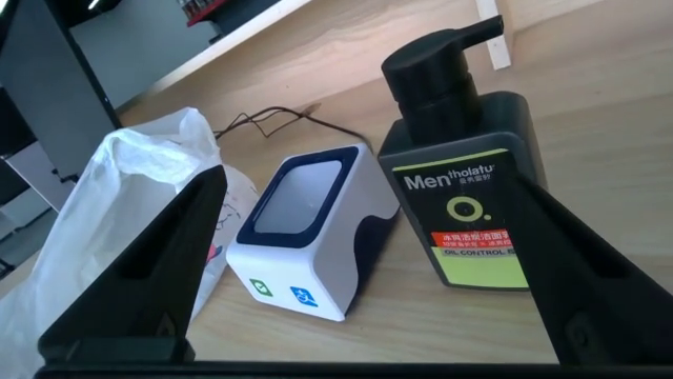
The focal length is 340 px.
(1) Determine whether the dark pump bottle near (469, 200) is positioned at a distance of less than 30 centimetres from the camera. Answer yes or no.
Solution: Yes.
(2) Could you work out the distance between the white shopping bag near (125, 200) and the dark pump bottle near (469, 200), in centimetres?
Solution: Best guess: 49.3 centimetres.
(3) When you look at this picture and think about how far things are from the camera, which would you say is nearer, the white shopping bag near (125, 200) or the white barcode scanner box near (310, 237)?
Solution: The closer one is the white barcode scanner box.
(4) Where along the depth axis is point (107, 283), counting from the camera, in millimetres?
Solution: It's roughly 72 millimetres from the lens.
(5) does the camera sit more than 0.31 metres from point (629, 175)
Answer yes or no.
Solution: No.
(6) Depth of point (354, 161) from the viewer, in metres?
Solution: 0.242 metres or so.
